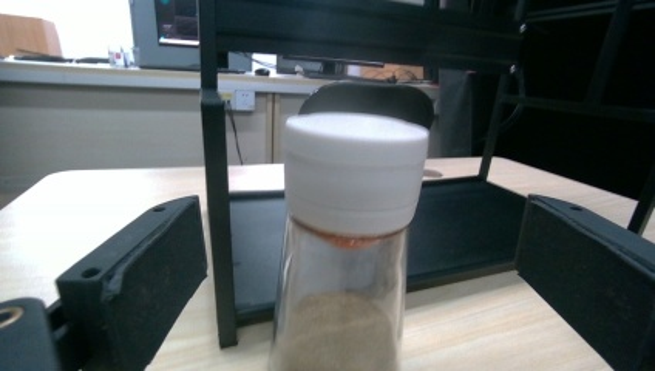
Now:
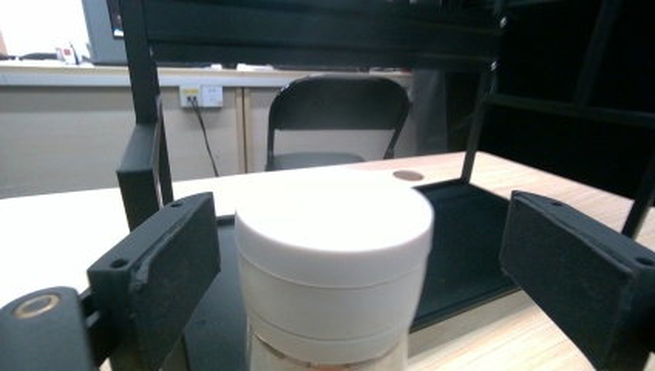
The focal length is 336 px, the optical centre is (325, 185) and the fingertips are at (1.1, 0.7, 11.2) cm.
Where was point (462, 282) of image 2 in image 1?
[469, 253]
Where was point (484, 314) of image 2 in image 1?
[487, 282]
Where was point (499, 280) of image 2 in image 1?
[503, 254]
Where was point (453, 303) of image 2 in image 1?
[458, 266]
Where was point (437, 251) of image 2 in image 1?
[450, 230]
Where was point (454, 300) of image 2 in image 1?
[459, 264]
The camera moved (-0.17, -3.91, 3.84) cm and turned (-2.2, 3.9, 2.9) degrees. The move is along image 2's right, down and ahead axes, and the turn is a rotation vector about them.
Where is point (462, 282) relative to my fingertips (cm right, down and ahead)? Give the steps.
Match in image 1: (469, 253)
Lens distortion: small
Corrected for the turn = (469, 253) rotated by (2.2, -3.9, -2.9) degrees = (445, 232)
Parallax in y = 232 - 282 = -50 px
Pixels from centre = 232 - 185 = 47 px
Depth = (focal length · move down - pixels from centre · move ahead) / parallax = (336 · (-3.91) - 47 · 3.84) / (-50) = (-1313.76 - 180.48) / (-50) = -1494.24 / (-50) = 29.9 cm
Right of the camera = (x - centre x) · depth / focal length = (462 - 325) · 29.9 / 336 = 12.2 cm
Down from the camera = (y - centre y) · depth / focal length = (282 - 185) · 29.9 / 336 = 8.6 cm
Offset = (right, down, depth) - fingertips = (12.2, 8.6, 29.9) - (1.1, 0.7, 11.2) = (11.1, 7.9, 18.7) cm
Between the fingers? no
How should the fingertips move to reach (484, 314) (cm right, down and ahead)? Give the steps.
Match in image 1: (487, 282)
Lens distortion: small
Corrected for the turn = (487, 282) rotated by (2.2, -3.9, -2.9) degrees = (462, 258)
Parallax in y = 258 - 314 = -56 px
Pixels from centre = 258 - 185 = 73 px
Depth = (focal length · move down - pixels from centre · move ahead) / parallax = (336 · (-3.91) - 73 · 3.84) / (-56) = (-1313.76 - 280.32) / (-56) = -1594.08 / (-56) = 28.5 cm
Right of the camera = (x - centre x) · depth / focal length = (484 - 325) · 28.5 / 336 = 13.5 cm
Down from the camera = (y - centre y) · depth / focal length = (314 - 185) · 28.5 / 336 = 10.9 cm
Offset = (right, down, depth) - fingertips = (13.5, 10.9, 28.5) - (1.1, 0.7, 11.2) = (12.4, 10.2, 17.3) cm
Between the fingers? no
